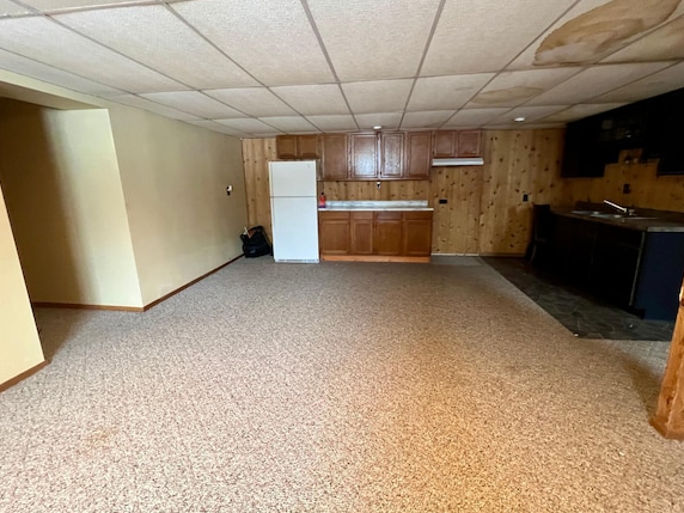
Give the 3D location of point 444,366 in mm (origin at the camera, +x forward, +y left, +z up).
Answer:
(2351, -781, -831)

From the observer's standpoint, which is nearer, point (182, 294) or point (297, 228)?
point (182, 294)

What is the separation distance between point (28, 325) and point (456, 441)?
3122 mm

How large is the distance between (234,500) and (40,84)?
10.8 ft

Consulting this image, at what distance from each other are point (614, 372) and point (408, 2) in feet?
9.06

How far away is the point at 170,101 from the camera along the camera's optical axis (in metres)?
3.06

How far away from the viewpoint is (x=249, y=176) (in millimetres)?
5821

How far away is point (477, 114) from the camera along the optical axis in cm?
387

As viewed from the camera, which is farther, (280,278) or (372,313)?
(280,278)

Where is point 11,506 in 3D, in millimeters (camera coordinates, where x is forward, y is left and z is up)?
(1399, 1470, -1108)

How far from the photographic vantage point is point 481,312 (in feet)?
10.6

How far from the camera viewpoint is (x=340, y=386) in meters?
2.15

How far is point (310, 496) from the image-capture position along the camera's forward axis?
4.66 ft

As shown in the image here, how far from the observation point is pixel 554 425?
5.87ft

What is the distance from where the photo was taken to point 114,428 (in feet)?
5.99

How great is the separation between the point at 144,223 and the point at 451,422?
141 inches

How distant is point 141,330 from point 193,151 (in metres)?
2.56

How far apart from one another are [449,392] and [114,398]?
2.24 m

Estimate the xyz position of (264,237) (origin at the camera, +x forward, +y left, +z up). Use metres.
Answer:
(5.91, 1.49, 0.39)

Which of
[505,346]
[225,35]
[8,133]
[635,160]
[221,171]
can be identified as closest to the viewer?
[225,35]

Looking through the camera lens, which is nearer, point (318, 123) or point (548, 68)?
point (548, 68)

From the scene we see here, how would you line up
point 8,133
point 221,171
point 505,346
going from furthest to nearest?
point 221,171, point 8,133, point 505,346

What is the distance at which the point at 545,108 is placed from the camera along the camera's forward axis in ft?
11.9
